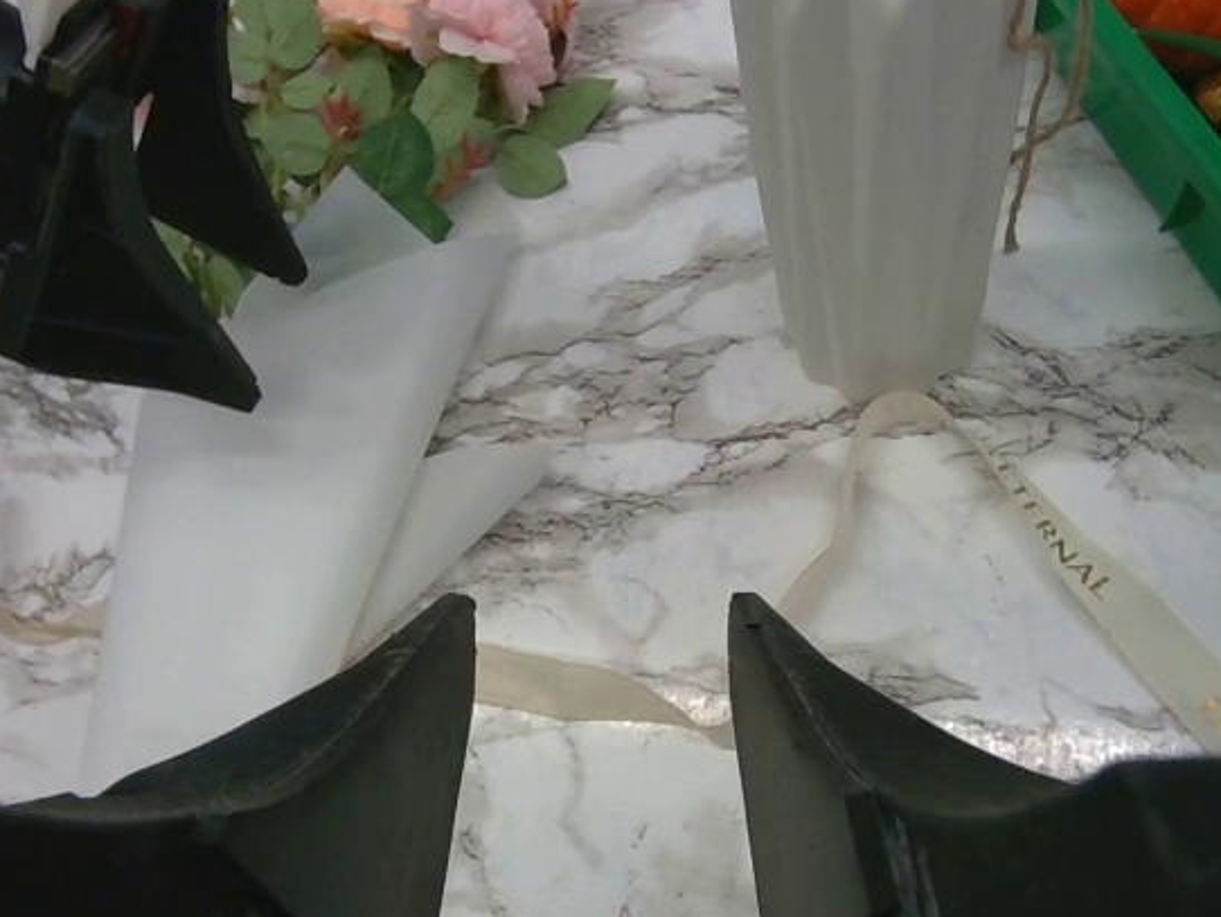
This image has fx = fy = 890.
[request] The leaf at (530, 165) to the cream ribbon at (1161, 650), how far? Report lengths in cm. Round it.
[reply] 37 centimetres
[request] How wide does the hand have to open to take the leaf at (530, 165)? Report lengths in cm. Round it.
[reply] 3 centimetres
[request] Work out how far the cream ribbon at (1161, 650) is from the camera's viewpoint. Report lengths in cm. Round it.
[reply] 31 centimetres
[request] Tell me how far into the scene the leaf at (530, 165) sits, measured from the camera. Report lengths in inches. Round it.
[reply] 19 inches
